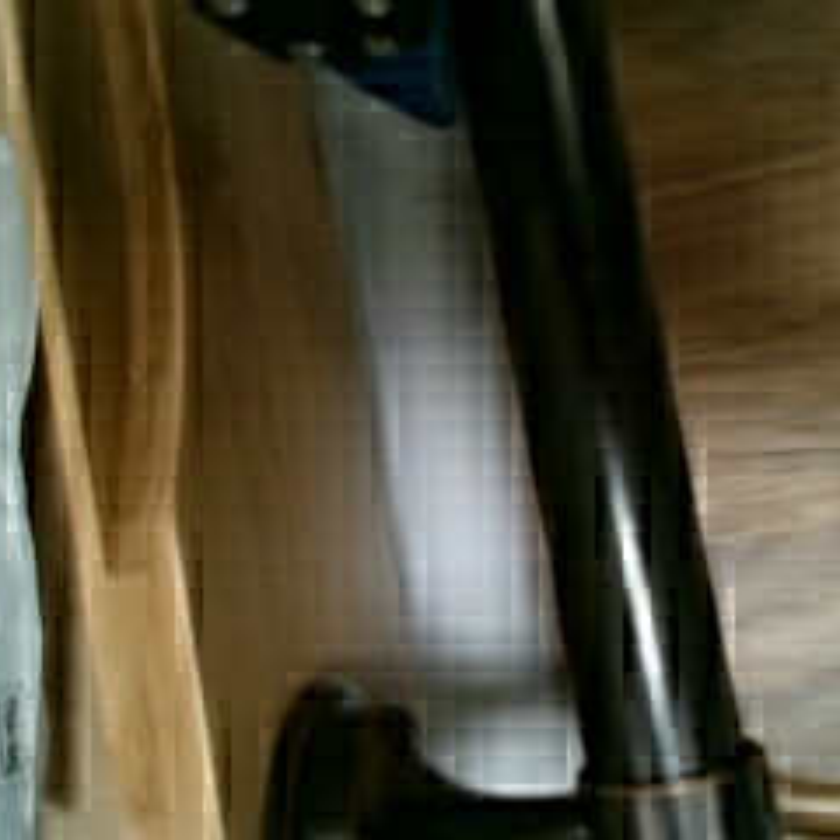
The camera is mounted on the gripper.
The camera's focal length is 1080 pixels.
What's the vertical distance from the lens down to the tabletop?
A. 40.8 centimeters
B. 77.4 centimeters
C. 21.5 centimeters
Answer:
C
